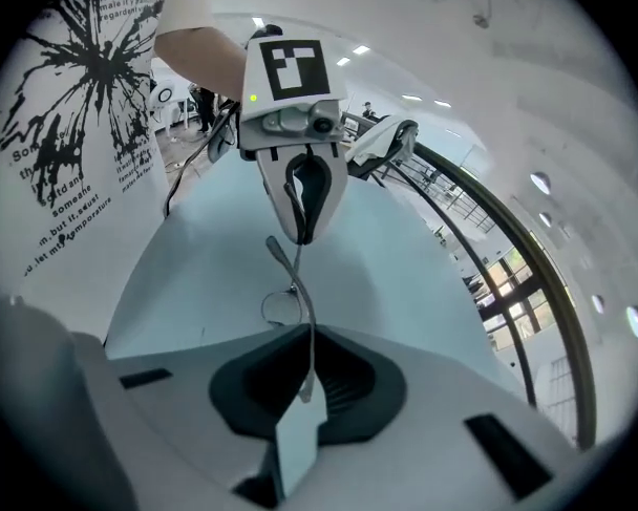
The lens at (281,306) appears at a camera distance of 8 in.
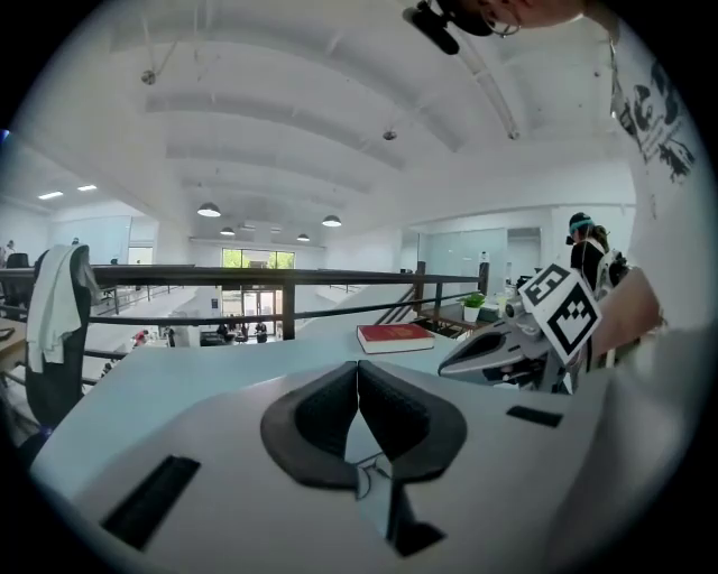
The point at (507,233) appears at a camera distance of 153 in.
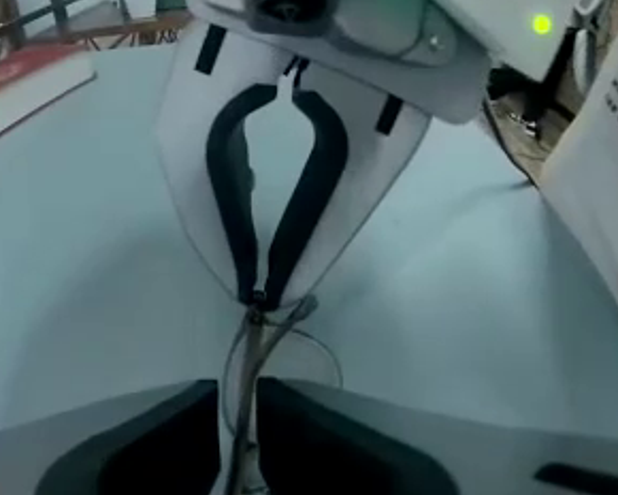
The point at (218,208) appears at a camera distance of 5 in.
